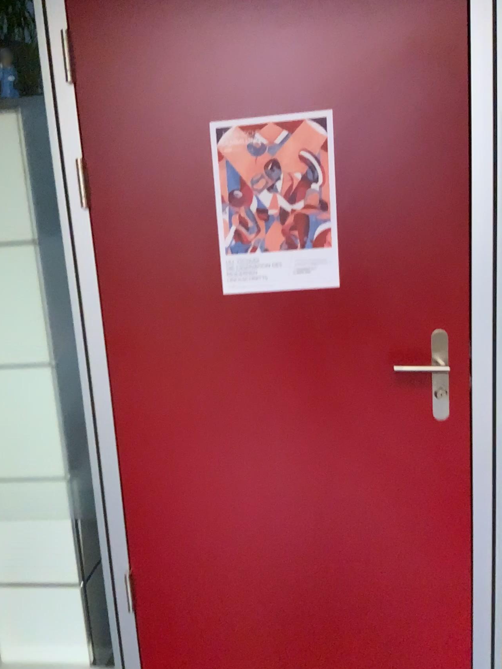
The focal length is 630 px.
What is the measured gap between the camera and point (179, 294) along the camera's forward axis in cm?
164

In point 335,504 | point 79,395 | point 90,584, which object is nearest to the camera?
point 335,504

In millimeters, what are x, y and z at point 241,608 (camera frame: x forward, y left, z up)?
(1781, 27, -772)

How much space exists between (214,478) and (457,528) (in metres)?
0.65

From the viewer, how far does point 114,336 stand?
1675 mm

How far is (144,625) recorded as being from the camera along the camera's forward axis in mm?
1824

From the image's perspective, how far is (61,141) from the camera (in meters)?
1.59

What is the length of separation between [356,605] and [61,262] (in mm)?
1239

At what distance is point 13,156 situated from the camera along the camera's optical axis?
172 centimetres

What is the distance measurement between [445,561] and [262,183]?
3.60 ft

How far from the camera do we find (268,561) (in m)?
1.74

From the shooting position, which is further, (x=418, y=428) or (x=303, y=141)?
(x=418, y=428)

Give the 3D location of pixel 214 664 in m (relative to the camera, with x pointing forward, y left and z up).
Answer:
(1.82, 0.10, -0.95)

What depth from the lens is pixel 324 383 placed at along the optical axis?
163 centimetres

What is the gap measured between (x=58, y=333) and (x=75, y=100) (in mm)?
646

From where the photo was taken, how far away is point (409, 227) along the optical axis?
1537 mm

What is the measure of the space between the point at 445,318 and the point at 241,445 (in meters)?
0.62

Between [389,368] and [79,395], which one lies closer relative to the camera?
[389,368]

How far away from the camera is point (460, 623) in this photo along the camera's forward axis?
5.59 feet

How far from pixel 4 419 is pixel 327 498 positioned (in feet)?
3.20

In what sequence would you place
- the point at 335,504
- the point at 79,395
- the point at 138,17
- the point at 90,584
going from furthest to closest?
the point at 90,584 > the point at 79,395 > the point at 335,504 > the point at 138,17

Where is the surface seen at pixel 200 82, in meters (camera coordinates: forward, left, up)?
(1.53, 0.12, 0.61)
